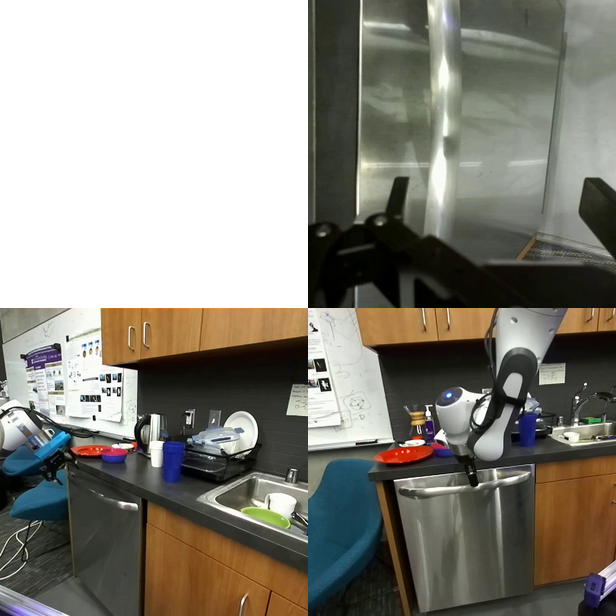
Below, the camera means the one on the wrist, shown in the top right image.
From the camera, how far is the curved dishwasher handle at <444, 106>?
245mm
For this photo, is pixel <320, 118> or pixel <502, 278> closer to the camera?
pixel <502, 278>
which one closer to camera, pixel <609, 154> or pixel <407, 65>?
pixel <407, 65>
